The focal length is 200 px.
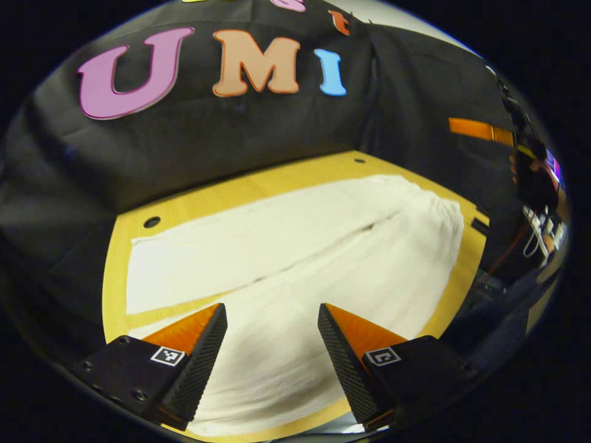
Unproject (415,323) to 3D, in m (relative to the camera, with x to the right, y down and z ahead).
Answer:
(0.150, 0.136, 0.174)

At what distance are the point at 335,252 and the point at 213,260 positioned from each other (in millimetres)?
183

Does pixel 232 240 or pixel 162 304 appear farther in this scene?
pixel 232 240

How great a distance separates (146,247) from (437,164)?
40.45 inches

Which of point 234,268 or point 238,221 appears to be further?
point 238,221

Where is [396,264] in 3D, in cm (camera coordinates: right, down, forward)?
(15.2, 7.2, 26.1)

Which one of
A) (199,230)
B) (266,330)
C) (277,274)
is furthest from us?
(199,230)

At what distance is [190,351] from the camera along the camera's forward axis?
67 mm

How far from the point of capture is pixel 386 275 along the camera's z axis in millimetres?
244

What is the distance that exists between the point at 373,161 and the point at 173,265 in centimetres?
75.1

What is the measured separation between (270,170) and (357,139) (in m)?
0.387

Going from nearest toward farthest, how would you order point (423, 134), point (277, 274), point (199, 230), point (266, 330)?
point (266, 330) < point (277, 274) < point (199, 230) < point (423, 134)

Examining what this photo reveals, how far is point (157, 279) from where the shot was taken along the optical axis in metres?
0.232

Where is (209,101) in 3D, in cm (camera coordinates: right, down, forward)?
(-20.5, -34.6, 37.1)

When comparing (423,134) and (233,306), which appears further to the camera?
(423,134)

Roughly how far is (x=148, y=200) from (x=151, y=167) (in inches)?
4.44

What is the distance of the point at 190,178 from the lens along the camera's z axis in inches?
18.66

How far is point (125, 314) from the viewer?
0.167m

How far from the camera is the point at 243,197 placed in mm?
453

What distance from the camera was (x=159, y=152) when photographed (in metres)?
0.379

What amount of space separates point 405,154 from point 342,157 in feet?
1.063

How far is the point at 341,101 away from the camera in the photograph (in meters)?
0.570

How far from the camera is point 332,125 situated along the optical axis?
0.631 m
